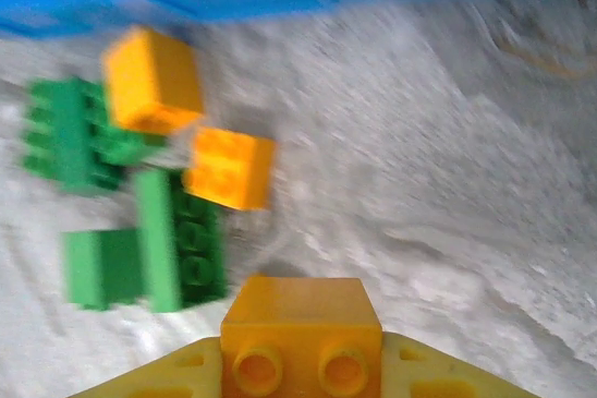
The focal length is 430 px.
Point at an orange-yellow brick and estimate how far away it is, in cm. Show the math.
Location: (301, 339)
Opposite edges: (223, 368), (379, 368)
Size in pixels = 379 - 223 = 156 px
Actual size: about 2.8 cm
Depth = focal length * actual size / size in pixels = 430 * 2.8 / 156 = 7.7 cm
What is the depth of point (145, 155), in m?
0.23
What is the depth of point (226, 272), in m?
0.21
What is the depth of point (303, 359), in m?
0.08
